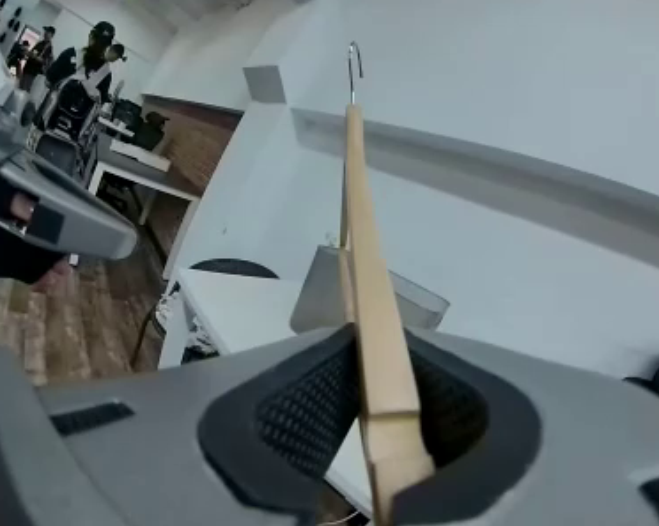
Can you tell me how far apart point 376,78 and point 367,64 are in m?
0.127

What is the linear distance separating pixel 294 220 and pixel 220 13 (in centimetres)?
427.1

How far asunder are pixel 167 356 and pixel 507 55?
1543mm

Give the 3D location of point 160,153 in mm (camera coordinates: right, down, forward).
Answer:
(-2242, -1285, 3031)

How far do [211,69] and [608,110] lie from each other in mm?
3329

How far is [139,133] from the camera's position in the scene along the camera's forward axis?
256.7cm

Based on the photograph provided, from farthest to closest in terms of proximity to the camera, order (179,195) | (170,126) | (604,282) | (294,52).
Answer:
(170,126)
(179,195)
(294,52)
(604,282)

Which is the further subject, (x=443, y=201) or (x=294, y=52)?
(x=294, y=52)

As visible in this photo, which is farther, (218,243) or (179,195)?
(179,195)

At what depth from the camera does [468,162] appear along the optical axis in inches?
33.21

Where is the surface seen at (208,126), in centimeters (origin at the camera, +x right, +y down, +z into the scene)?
(-123.9, -126.4, 231.4)

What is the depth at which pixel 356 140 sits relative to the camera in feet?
0.535

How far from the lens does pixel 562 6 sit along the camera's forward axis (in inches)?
17.98

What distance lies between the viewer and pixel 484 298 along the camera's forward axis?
79.7cm

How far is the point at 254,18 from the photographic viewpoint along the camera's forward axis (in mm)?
2091

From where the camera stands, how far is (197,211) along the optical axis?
1604 mm

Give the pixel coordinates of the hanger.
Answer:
(369, 296)

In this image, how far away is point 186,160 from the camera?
2.444 metres
